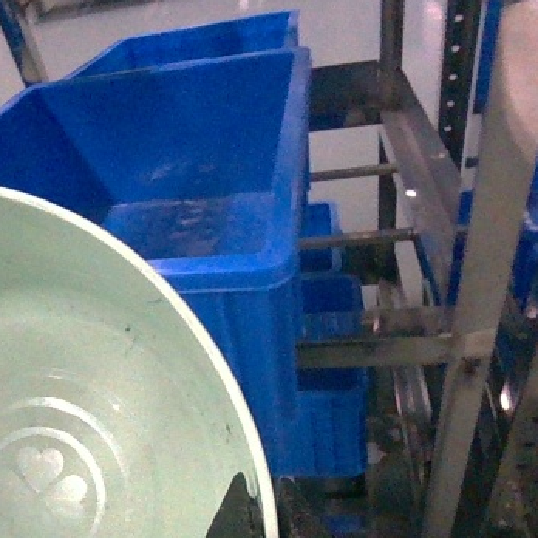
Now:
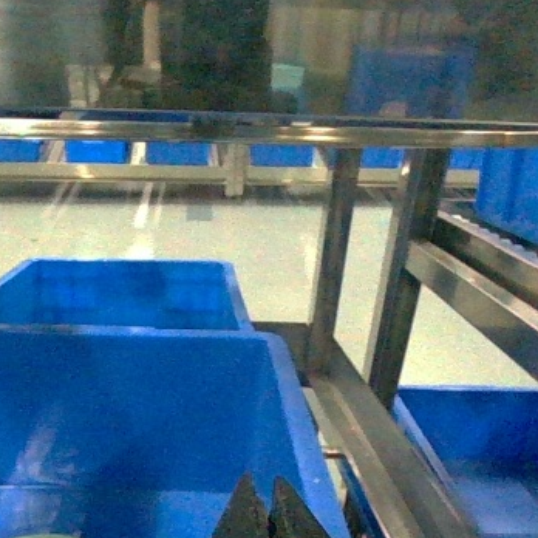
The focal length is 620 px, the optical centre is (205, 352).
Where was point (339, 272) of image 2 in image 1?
[402, 0]
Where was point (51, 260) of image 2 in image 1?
[139, 37]
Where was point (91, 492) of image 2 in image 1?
[182, 201]
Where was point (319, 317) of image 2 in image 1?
[386, 51]
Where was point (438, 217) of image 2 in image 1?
out of view
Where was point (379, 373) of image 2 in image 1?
[449, 99]
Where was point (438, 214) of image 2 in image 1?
out of view
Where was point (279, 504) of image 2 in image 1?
on the gripper
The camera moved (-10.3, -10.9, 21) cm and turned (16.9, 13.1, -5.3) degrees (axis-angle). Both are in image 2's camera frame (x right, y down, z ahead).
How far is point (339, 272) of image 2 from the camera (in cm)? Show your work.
Match in image 1: (402, 0)
Lens distortion: small
Without the rotation = (402, 0) rotated by (-16.9, -13.1, 5.3) degrees = (260, 233)
Disparity in x = 260 − 339 = -79 px
Pixels from centre = 260 − 205 = 55 px
Depth = (focal length × move right − pixels from centre × move ahead) / disparity = (620 × (-10.3) − 55 × 21) / (-79) = (-6386 − 1155) / (-79) = -7541 / (-79) = 95.5 cm
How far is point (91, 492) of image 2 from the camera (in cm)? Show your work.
Match in image 1: (182, 201)
Lens distortion: small
Without the rotation = (182, 201) rotated by (-16.9, -13.1, 5.3) degrees = (44, 377)
Disparity in y = 377 − 492 = -115 px
Pixels from centre = 377 − 352 = 25 px
Depth = (focal length × move down − pixels from centre × move ahead) / disparity = (620 × (-10.9) − 25 × 21) / (-115) = (-6758 − 525) / (-115) = -7283 / (-115) = 63.3 cm
